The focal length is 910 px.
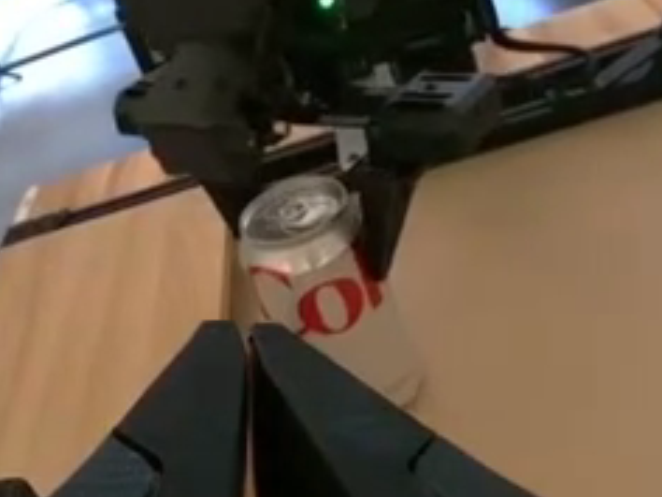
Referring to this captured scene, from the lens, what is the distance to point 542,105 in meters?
0.680

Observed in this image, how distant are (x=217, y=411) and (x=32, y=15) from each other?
13.305ft

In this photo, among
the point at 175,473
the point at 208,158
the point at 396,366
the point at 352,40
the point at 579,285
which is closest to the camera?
the point at 175,473

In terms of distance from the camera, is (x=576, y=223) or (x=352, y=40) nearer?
(x=352, y=40)

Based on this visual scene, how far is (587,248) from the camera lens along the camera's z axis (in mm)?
563

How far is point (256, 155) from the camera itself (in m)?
0.358

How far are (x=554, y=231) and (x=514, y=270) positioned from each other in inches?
1.62

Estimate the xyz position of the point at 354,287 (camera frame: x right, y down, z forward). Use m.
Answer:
(0.009, 0.018, 0.433)

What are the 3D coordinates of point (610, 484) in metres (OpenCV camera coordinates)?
(0.118, 0.103, 0.432)

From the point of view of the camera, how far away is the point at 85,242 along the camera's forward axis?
2.155 ft

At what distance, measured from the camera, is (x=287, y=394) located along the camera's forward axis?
8.6 centimetres

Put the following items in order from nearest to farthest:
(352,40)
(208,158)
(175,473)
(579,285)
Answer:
(175,473) < (208,158) < (352,40) < (579,285)

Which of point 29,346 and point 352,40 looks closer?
point 352,40

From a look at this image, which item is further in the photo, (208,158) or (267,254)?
(267,254)

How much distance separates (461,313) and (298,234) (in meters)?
0.165

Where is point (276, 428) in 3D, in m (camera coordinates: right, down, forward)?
(-0.005, 0.017, 0.087)

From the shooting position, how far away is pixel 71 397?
51.7cm

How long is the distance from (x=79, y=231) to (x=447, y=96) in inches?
14.94

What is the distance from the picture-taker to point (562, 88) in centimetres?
68.9

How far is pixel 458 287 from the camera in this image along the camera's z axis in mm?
564

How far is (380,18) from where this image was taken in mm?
415

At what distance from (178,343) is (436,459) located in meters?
0.467

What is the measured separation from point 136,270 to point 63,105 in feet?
9.057
